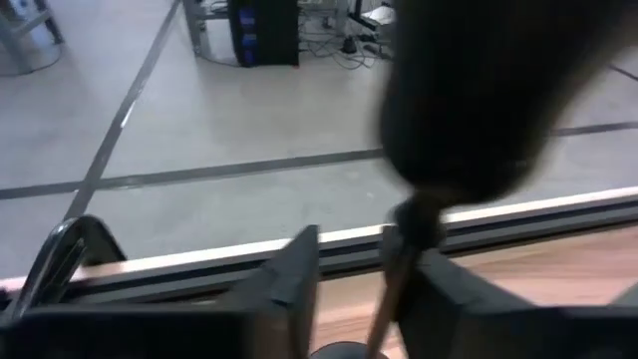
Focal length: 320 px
**distance from camera to the point at <52, 144>? (in metres) Just the number.**
1.6

**How far away does the point at <81, 59> sit from the point where this was shot? (in metres) Just the number.**
2.3

**please estimate depth for the point at <347, 299>
(in metres) Just the number.**
0.2

**Need depth of the point at <143, 208> from the camera. (in metres) Just the number.**
1.4

**In this picture, how far from the camera is the point at <586, 189>? (in metres) Just the number.**
1.5

**What's the camera depth reading for the point at <224, 52>? (in metres) Just the number.**
2.5

